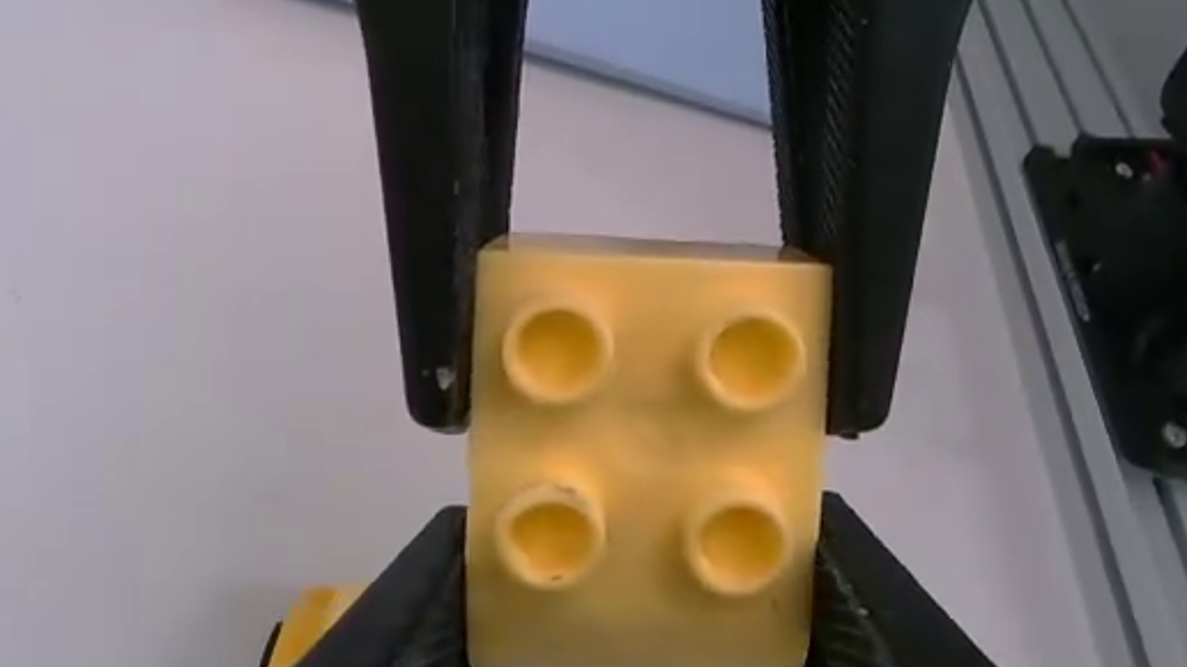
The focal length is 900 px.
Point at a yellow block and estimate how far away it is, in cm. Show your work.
Pixel: (647, 456)
Edge pixels: (468, 456), (822, 473)
Size in pixels = √((822 − 468)² + (473 − 456)²) = 354 px
True size ≈ 3.1 cm
Depth = focal length × true size ÷ size in pixels = 900 × 3.1 ÷ 354 = 7.9 cm
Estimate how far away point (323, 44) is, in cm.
46.4
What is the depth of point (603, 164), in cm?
46.5
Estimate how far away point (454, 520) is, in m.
0.085
